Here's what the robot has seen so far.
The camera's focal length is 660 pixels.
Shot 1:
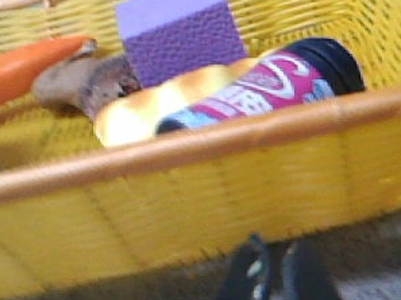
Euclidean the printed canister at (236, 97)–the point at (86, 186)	7 cm.
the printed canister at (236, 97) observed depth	25 cm.
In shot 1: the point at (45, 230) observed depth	23 cm.
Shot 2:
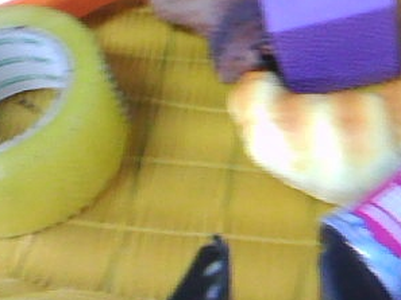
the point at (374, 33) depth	30 cm.
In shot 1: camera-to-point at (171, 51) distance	34 cm.
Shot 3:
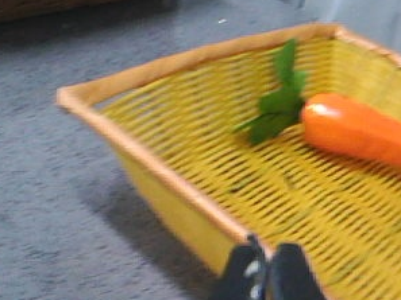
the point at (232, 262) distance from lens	10 cm.
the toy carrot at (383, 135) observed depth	45 cm.
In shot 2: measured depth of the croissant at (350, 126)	28 cm.
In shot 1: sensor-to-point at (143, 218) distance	22 cm.
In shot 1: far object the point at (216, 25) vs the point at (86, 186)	The point at (216, 25).
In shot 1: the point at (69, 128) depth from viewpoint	40 cm.
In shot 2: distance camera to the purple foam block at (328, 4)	30 cm.
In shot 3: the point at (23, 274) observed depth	34 cm.
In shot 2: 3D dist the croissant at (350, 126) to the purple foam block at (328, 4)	6 cm.
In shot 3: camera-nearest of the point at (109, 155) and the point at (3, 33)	The point at (109, 155).
